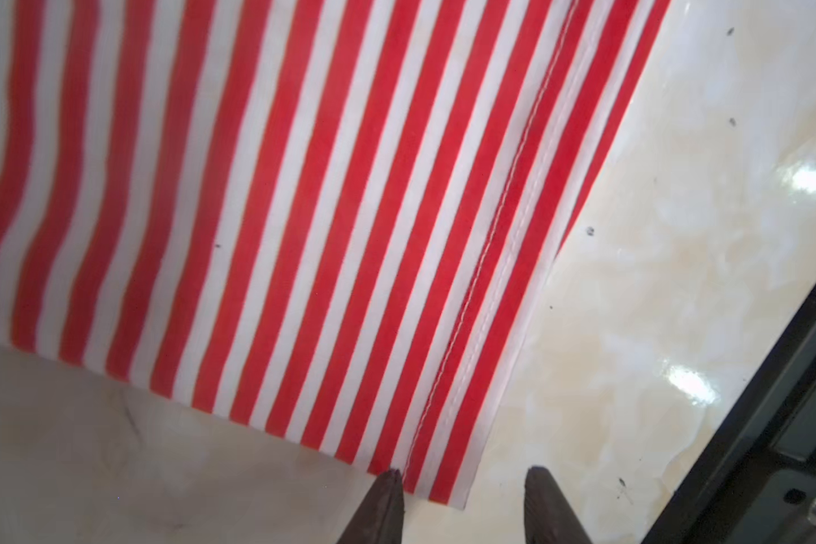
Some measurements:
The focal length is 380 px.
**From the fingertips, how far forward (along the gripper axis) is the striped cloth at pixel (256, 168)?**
0.032m.

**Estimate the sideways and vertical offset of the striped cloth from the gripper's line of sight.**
0.047m left, then 0.070m up.

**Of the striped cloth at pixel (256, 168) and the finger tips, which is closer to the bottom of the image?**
The finger tips.

